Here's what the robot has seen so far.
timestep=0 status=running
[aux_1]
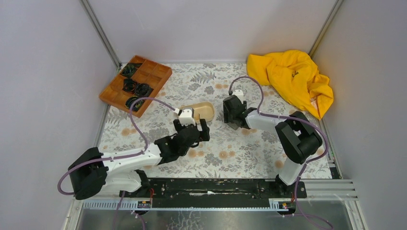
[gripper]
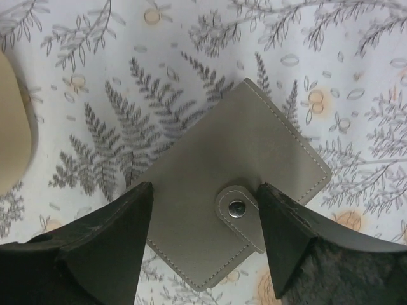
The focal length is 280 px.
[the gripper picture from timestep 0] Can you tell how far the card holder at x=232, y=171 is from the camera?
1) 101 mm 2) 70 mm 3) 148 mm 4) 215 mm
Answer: 3) 148 mm
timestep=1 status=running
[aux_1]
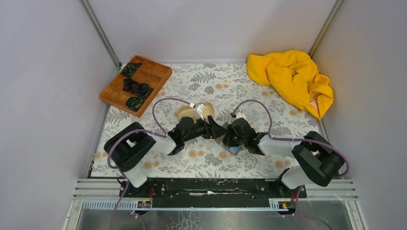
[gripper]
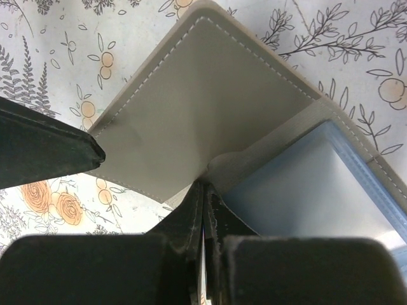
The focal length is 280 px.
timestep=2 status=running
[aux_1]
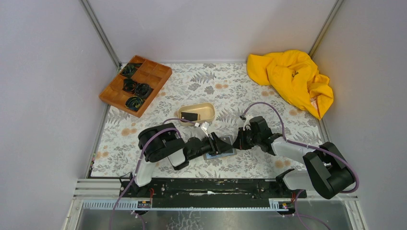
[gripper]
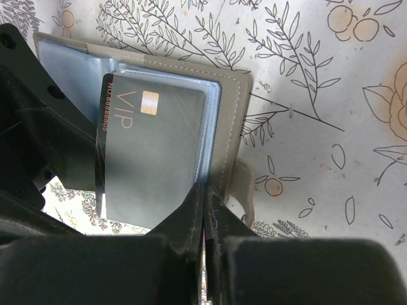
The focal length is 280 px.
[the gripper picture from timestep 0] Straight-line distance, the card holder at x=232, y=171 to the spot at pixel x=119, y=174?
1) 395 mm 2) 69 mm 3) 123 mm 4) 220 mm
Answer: 2) 69 mm
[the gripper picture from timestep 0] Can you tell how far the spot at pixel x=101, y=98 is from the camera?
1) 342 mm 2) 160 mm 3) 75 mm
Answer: 2) 160 mm
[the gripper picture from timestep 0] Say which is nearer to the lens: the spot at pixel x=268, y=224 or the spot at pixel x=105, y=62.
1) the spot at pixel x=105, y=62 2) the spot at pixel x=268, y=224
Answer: 2) the spot at pixel x=268, y=224
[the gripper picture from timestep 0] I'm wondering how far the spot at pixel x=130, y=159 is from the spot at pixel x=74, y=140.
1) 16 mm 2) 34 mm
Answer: 2) 34 mm
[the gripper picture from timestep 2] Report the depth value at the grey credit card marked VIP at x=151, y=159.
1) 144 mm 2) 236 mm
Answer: 1) 144 mm
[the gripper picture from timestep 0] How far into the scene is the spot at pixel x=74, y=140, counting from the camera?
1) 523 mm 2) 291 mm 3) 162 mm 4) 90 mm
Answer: 3) 162 mm
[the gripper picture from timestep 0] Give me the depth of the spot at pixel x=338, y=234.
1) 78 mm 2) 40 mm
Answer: 1) 78 mm
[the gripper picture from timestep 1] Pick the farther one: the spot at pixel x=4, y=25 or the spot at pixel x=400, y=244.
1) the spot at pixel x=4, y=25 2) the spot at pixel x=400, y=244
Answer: 1) the spot at pixel x=4, y=25
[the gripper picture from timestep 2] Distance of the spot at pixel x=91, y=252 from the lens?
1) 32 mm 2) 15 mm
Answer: 1) 32 mm
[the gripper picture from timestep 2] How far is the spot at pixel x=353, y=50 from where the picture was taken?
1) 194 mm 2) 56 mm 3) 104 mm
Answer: 3) 104 mm
